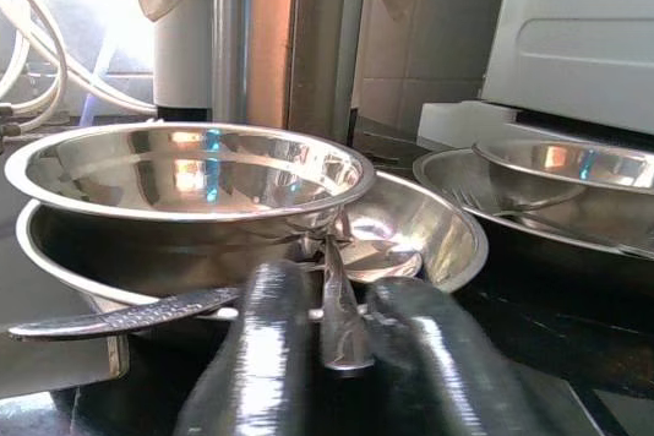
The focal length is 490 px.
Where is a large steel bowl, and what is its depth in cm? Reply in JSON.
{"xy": [201, 202], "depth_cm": 23.9}
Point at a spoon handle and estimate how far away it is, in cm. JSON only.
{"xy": [180, 306], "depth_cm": 12.9}
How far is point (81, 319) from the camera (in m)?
0.123
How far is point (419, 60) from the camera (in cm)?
67.5
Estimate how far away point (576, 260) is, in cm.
20.6
